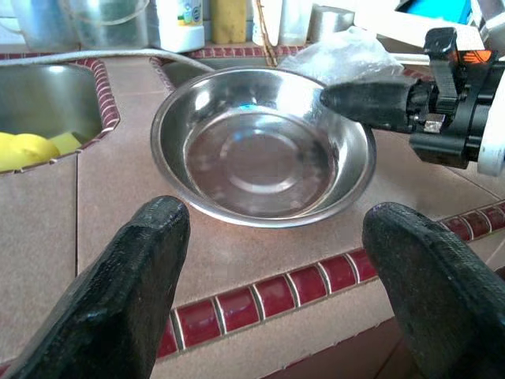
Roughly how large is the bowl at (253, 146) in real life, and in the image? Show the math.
Actual size ≈ 13.6 cm
Opposite edges: (150, 138), (374, 156)
Apparent size = √((374 - 150)² + (156 - 138)²) = 225 px
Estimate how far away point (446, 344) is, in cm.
6.5
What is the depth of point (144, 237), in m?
0.07
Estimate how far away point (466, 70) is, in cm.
16.7
